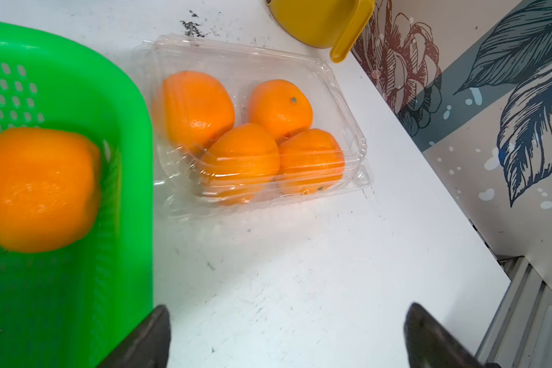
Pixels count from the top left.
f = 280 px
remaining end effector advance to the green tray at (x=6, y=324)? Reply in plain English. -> About 4.9cm, forward only.
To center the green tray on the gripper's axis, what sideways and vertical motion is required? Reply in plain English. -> Move 17.3cm to the left and 7.6cm down to align with the green tray.
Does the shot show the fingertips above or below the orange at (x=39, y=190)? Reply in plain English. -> In the shot, the fingertips are below the orange at (x=39, y=190).
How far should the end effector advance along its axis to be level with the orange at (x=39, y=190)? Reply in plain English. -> About 6.9cm.
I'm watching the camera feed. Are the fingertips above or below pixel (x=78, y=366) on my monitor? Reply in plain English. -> In the picture, the fingertips are above pixel (x=78, y=366).
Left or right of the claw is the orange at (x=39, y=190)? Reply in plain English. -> I'd say left.
